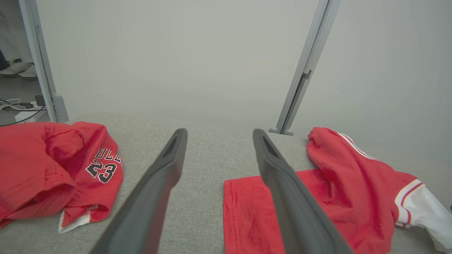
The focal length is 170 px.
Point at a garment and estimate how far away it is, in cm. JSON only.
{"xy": [44, 154], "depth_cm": 17.4}
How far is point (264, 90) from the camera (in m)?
0.691
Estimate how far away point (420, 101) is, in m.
0.689
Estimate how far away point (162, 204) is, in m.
0.068
